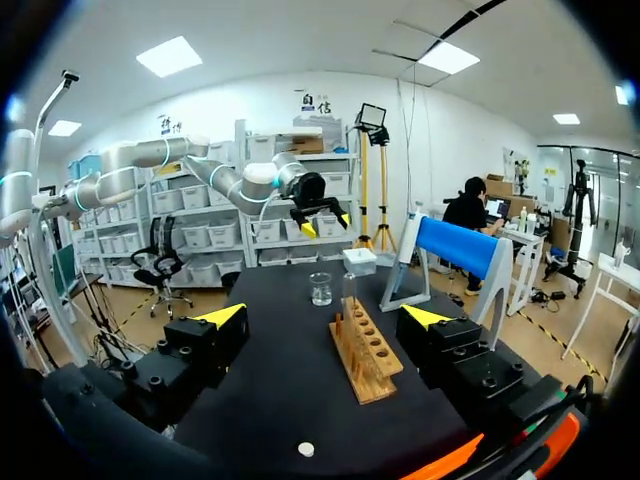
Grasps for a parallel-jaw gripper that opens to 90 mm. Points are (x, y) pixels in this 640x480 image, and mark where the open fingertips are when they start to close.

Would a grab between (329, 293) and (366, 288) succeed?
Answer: Yes

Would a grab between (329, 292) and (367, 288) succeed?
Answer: Yes

